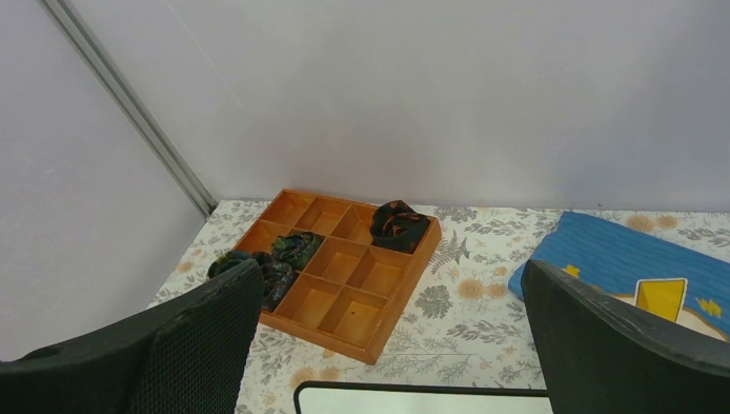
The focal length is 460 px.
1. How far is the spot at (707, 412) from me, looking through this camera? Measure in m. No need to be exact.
0.06 m.
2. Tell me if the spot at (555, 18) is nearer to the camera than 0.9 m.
Yes.
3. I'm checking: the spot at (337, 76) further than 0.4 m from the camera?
Yes.
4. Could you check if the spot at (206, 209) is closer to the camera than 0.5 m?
No.
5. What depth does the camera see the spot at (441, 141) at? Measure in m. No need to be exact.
0.74 m.
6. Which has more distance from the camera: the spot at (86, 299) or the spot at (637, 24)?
The spot at (86, 299).
